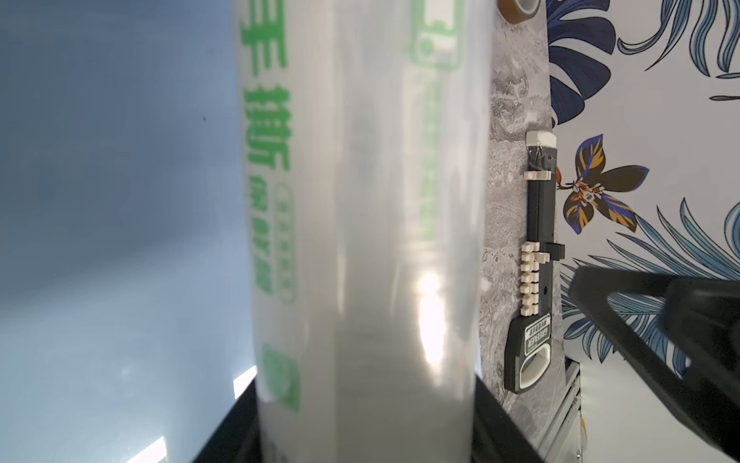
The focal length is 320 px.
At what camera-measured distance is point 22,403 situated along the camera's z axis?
0.112 m

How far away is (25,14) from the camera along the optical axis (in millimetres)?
99

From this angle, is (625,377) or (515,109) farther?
(625,377)

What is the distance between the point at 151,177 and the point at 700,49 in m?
0.554

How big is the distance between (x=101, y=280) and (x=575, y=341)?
64.6cm

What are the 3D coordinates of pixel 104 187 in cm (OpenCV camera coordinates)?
(-10.1, -1.6, 11.9)

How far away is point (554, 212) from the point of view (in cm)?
38.9

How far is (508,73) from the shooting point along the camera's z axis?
0.324 m

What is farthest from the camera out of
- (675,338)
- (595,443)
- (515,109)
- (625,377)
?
(595,443)

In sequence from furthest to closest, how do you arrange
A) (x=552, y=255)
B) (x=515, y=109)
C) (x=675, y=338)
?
(x=552, y=255) > (x=515, y=109) > (x=675, y=338)

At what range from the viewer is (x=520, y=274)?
0.374 metres

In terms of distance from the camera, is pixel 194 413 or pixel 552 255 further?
pixel 552 255

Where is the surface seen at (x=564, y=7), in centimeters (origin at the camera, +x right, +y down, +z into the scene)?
(27.4, -29.7, 43.3)

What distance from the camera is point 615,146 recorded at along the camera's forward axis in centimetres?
44.5

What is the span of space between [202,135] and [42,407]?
0.108 m

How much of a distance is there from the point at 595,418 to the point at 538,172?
1.511 feet

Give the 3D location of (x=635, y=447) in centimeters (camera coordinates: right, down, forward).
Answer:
(42.2, 31.9, 53.5)

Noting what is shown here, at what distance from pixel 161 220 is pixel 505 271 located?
31.9 centimetres

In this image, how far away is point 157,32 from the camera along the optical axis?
0.402 ft

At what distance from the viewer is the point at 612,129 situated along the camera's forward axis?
44.2 centimetres

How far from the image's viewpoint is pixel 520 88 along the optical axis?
0.345 metres

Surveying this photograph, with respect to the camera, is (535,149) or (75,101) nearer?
(75,101)

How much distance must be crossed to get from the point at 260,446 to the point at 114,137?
0.116 m
